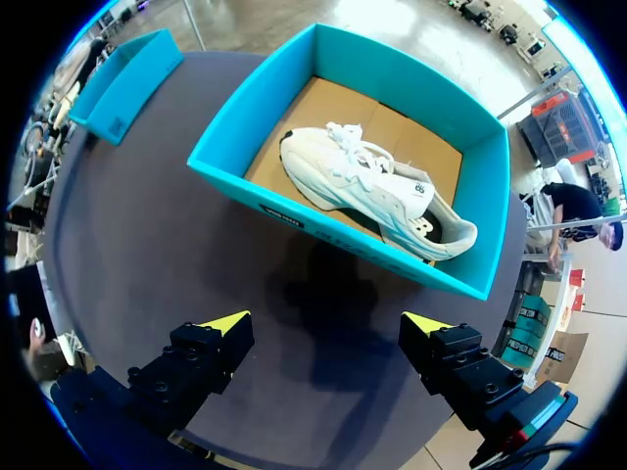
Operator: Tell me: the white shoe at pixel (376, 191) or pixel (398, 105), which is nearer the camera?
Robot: The white shoe at pixel (376, 191).
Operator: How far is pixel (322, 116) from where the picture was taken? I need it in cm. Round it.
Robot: Roughly 32 cm.
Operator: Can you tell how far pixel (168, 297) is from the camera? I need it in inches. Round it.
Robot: Roughly 11 in.
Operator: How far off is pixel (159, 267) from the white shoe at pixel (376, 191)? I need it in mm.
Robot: Roughly 374 mm.
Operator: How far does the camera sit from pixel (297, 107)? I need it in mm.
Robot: Roughly 312 mm.
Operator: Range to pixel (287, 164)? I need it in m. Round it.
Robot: Roughly 0.26 m.
